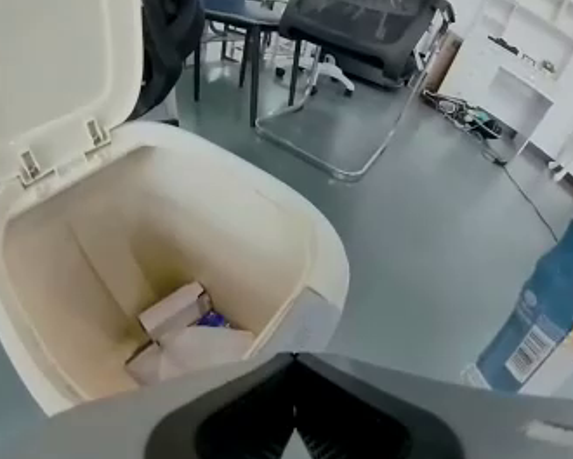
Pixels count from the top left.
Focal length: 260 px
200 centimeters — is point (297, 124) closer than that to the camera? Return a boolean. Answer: true
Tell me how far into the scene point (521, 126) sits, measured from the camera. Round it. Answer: 2.08 meters
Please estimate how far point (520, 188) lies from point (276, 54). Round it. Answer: 1.96 meters
